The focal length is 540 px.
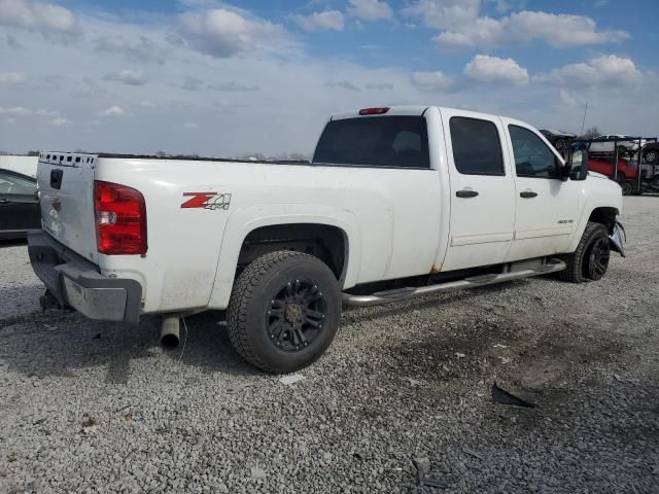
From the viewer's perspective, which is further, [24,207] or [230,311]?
[24,207]

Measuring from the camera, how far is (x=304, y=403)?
333cm

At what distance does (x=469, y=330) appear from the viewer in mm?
4801

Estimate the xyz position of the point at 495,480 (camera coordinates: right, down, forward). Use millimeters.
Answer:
(803, 1127, 2592)

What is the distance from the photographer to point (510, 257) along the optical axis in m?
5.32

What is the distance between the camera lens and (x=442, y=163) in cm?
447

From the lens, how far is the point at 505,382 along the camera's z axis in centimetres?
373

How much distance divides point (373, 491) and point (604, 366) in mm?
2418

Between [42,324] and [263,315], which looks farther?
[42,324]

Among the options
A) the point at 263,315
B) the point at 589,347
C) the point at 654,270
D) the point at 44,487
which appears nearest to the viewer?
the point at 44,487

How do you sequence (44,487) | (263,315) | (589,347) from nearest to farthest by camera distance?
(44,487), (263,315), (589,347)

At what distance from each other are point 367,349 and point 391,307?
1.24 meters

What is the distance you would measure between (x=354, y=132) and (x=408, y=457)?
335 centimetres

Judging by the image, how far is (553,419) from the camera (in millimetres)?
3201

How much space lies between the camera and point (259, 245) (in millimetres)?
3797

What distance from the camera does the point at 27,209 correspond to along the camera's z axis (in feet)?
27.7

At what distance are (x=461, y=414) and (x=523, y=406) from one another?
0.44m

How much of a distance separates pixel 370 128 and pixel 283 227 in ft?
6.15

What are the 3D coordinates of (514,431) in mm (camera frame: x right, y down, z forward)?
(1053, 1053, 3057)

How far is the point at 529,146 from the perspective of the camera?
18.0 feet

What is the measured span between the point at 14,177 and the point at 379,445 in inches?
322

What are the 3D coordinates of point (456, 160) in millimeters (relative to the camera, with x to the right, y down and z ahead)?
(1094, -748, 4613)

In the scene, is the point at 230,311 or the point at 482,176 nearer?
the point at 230,311
